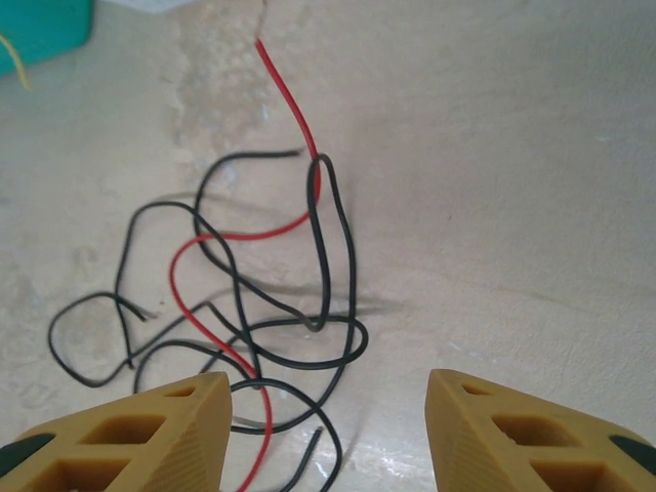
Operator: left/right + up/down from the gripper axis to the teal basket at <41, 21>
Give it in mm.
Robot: Left 206 mm; up 85 mm
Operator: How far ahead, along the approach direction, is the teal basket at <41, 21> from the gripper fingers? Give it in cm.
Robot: 25.4 cm
